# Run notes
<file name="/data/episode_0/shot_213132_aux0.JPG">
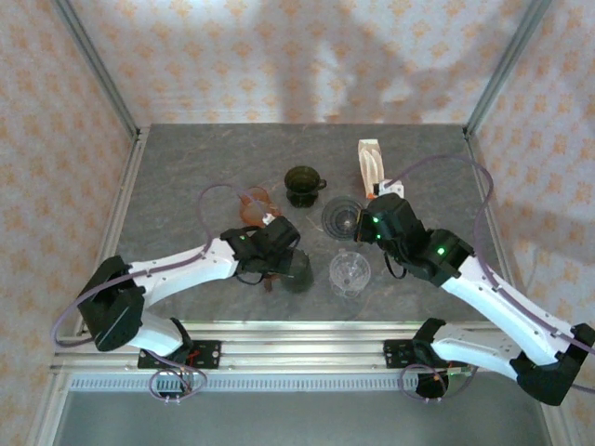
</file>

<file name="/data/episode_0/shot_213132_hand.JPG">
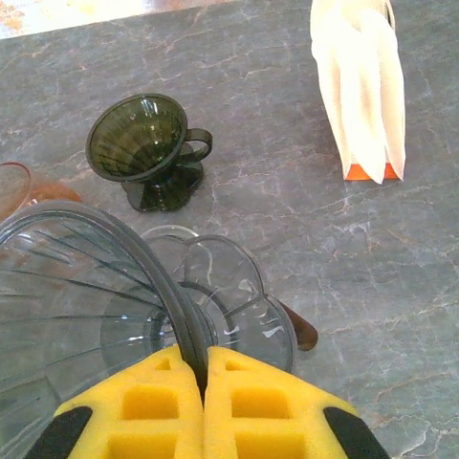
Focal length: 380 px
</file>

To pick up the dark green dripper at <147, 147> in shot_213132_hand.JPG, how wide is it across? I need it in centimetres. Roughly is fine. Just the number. 12
